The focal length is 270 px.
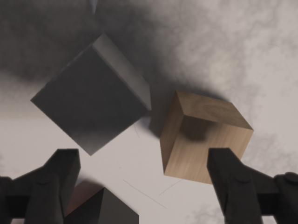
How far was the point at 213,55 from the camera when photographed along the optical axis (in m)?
0.128

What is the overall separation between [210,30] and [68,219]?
0.420 feet

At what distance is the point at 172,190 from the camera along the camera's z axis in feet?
0.523

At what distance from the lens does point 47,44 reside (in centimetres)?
12.3

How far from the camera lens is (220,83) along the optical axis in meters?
0.133

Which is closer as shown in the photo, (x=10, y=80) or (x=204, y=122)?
(x=204, y=122)

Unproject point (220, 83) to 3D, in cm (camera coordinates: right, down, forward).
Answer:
(3.5, -1.4, 13.3)

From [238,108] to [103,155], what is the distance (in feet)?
0.246

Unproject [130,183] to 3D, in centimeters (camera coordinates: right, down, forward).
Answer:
(-1.1, 4.1, 15.6)

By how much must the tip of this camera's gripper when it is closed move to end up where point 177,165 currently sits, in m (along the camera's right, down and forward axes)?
(0.014, 0.005, 0.014)

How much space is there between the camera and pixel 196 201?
0.163 meters

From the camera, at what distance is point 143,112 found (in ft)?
0.339

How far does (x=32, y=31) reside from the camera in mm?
121

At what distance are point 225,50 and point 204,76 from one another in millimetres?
15

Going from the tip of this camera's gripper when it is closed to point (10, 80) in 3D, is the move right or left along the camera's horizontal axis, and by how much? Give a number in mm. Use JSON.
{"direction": "left", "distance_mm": 64}

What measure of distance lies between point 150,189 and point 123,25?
9.2 cm

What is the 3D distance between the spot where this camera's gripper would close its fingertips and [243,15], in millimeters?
76

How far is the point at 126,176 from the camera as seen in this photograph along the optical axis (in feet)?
0.506

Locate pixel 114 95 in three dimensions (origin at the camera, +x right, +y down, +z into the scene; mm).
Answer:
(-13, -6, 100)

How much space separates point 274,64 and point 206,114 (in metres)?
0.046

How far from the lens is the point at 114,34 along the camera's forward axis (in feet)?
0.401

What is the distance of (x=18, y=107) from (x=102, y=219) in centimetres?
6.9
